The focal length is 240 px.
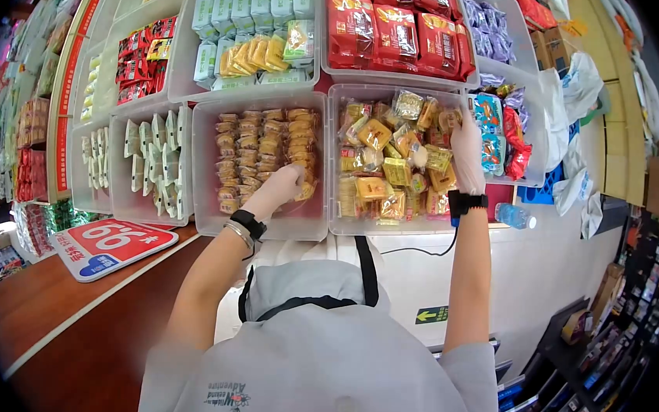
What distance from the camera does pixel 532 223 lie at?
46.1 cm

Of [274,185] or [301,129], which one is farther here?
[301,129]

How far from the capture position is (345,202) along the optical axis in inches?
20.43

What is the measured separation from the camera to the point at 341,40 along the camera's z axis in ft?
0.979

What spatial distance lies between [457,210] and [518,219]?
0.340 meters

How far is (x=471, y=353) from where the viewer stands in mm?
221

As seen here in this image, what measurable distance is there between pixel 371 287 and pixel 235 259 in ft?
0.779

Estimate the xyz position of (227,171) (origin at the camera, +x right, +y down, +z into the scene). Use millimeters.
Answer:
(-250, -83, 547)

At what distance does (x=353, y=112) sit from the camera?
0.474m

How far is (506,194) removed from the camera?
23.26 inches

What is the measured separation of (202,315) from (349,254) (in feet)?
1.003

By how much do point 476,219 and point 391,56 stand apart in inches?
11.67

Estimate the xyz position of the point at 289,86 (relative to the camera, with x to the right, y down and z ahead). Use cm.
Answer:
(-7.6, -23.2, 42.0)

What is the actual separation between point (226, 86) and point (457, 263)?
0.551 meters

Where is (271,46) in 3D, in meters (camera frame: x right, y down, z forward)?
(-0.107, -0.304, 0.373)

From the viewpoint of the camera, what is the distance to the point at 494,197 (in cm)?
59.9

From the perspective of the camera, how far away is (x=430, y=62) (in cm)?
31.8

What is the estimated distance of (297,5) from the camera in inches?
13.62

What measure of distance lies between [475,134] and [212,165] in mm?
576
